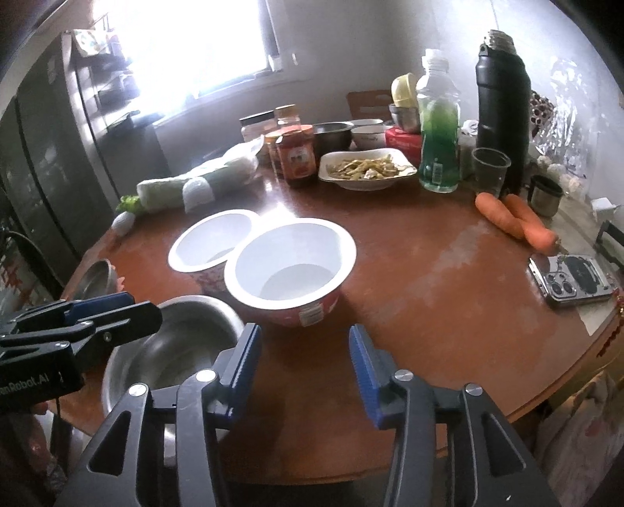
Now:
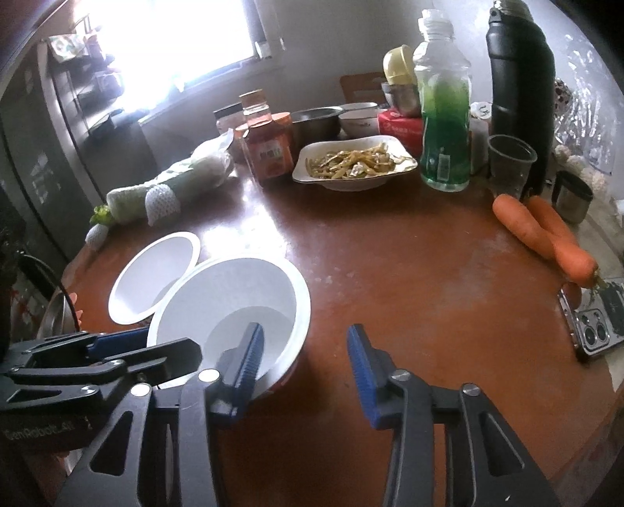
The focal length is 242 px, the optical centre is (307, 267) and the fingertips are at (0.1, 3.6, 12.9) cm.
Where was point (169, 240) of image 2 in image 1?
[222, 217]
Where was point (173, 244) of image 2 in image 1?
[226, 219]
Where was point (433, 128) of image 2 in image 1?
[430, 143]
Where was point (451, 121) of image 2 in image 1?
[443, 137]
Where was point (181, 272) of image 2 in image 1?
[241, 238]
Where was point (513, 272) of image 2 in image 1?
[493, 247]
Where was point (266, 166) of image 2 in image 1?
[295, 168]
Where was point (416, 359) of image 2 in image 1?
[416, 308]
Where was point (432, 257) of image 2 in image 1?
[429, 236]
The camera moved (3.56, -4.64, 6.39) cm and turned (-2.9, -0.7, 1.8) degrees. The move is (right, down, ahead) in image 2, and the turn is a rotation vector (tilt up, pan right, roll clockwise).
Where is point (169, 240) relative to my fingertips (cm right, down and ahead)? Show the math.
Match in image 1: (222, 217)
Lens distortion: too large to triangulate
Depth ≈ 21.4 cm
Right of the camera ≈ -13.9 cm
Down from the camera ≈ -2.7 cm
From the fingertips = (right, down, depth) − fingertips = (-13.9, -2.7, 21.4) − (0.1, 3.6, 12.9) = (-14.0, -6.3, 8.5) cm
If I closed now, would that point be between the fingertips? no
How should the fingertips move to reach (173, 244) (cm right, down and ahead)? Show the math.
Match in image 1: (226, 219)
Lens distortion: too large to triangulate
Depth ≈ 21.6 cm
Right of the camera ≈ -13.6 cm
Down from the camera ≈ -2.3 cm
From the fingertips = (right, down, depth) − fingertips = (-13.6, -2.3, 21.6) − (0.1, 3.6, 12.9) = (-13.7, -5.9, 8.7) cm
If I closed now, would that point be between the fingertips? no
